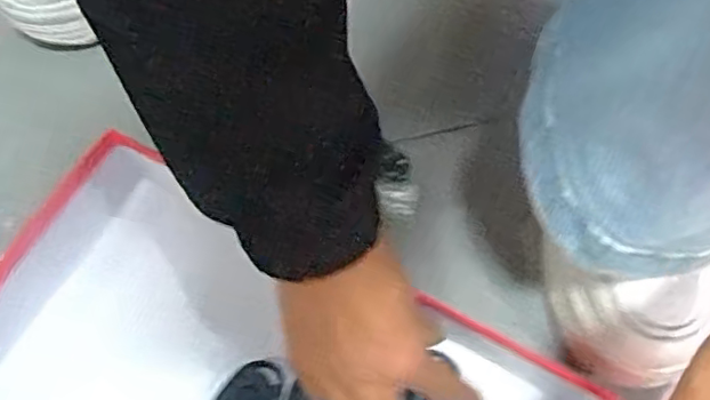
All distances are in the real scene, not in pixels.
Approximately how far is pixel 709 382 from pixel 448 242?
0.22 m

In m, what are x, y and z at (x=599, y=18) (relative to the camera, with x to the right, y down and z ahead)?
(0.099, -0.073, 0.273)

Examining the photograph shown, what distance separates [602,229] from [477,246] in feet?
0.53

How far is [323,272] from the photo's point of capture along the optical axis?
0.30 m

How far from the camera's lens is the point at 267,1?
269 millimetres

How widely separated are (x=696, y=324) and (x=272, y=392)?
0.773ft

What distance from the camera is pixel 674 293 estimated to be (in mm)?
349

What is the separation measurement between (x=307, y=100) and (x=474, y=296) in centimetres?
19.6

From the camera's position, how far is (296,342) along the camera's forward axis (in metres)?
0.33

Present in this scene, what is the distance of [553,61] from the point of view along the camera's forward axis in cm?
31.4

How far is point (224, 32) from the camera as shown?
26.8cm

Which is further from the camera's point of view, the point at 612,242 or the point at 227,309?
the point at 227,309

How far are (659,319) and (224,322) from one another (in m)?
0.25

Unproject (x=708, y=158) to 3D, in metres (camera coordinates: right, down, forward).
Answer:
(0.116, -0.013, 0.220)

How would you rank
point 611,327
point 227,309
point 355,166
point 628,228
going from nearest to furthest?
point 628,228, point 355,166, point 611,327, point 227,309

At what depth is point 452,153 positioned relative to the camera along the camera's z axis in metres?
0.45

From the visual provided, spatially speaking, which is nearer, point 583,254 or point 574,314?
point 583,254

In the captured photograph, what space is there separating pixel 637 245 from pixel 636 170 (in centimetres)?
3.9

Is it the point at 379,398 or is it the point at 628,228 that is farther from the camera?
the point at 379,398

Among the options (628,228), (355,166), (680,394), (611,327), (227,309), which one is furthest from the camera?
(227,309)

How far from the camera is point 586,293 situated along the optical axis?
1.212 ft

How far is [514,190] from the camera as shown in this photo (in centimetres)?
44.2

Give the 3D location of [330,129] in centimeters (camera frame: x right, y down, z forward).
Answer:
(-1.1, -3.0, 28.9)
